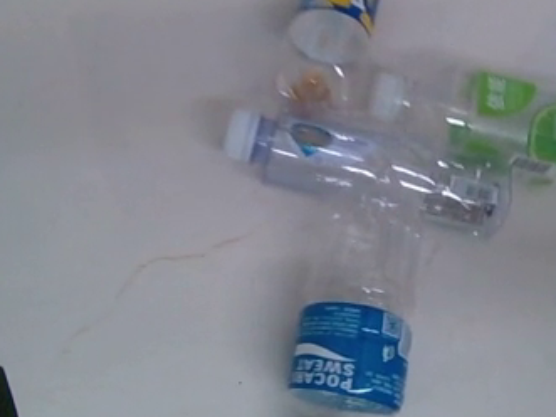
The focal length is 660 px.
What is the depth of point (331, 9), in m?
0.443
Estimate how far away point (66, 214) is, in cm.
40.5
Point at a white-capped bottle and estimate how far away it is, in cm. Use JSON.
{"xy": [536, 128], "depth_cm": 43.2}
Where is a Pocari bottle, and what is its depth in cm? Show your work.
Pixel: (353, 337)
Edges: (298, 327), (409, 343)
Size in pixels = sqrt((409 - 298)^2 + (343 - 327)^2) = 112 px
Physical size ≈ 6.0 cm
Depth = focal length * physical size / size in pixels = 660 * 6.0 / 112 = 35.4 cm
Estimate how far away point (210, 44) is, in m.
0.484
